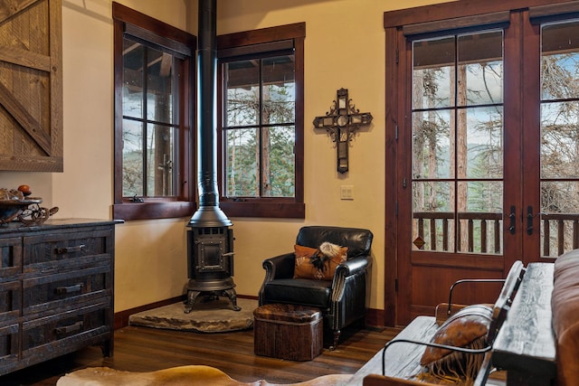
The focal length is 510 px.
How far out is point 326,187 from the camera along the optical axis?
4.57m

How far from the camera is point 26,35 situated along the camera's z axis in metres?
3.30

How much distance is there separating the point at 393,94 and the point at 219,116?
179cm

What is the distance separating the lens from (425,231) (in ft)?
13.9

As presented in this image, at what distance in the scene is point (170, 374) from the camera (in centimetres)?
309

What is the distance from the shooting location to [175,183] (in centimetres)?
497

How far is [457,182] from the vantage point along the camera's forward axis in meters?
4.11

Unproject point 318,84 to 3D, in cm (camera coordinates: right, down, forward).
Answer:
(27, -99, 460)

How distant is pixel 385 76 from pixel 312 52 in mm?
749

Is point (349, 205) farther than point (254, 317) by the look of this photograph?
Yes

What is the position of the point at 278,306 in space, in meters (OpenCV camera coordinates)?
(-0.08, 0.82, 3.64)

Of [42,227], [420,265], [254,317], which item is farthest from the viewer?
[420,265]

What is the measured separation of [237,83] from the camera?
5113 mm

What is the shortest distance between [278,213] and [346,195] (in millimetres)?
688

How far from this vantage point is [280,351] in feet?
11.4

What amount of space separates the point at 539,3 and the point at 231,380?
136 inches

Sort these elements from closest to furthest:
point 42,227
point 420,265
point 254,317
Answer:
point 42,227
point 254,317
point 420,265

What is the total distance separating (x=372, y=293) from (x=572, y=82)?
7.42 feet

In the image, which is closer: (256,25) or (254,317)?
(254,317)

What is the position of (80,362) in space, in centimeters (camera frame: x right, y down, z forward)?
(-138, 112, 335)

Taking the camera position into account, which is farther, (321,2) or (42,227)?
(321,2)

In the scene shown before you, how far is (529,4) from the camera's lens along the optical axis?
12.5 feet

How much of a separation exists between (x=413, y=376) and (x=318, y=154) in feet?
9.72
